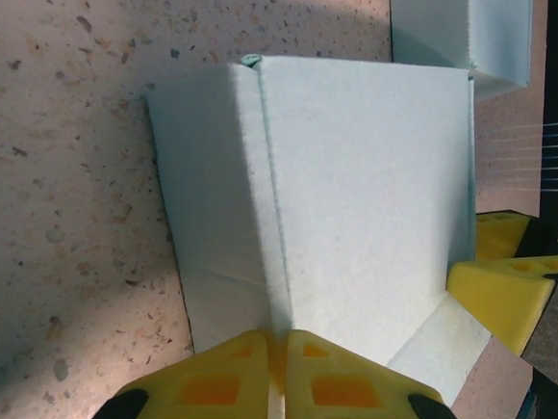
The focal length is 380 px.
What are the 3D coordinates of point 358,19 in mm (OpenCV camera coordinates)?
(39, -94, 186)

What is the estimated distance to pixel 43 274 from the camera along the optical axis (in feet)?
0.287

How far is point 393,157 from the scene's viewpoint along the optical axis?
128 mm

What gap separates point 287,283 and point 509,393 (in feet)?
1.835

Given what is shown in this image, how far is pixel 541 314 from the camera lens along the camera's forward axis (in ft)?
0.491

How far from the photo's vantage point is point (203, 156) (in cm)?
9.0

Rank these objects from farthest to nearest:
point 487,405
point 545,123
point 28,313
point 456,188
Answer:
point 545,123
point 487,405
point 456,188
point 28,313

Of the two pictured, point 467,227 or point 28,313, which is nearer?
point 28,313

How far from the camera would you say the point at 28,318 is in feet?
0.280

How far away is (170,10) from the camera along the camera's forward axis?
11.0cm

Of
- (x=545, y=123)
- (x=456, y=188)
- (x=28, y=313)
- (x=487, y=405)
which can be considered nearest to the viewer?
(x=28, y=313)

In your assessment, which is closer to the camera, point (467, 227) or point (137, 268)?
point (137, 268)

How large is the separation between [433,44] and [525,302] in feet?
0.436

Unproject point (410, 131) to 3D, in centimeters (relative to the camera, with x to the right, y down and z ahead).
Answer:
(4.8, -2.8, 13.7)

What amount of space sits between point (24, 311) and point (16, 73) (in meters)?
0.054

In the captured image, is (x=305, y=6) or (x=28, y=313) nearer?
(x=28, y=313)

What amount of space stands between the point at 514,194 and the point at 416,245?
400mm

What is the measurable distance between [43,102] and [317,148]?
2.63 inches

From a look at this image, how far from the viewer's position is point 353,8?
7.17 inches

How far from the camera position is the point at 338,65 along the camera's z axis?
10.4cm

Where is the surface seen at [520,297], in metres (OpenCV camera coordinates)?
(0.098, 0.036, 0.152)

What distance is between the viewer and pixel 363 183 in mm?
115
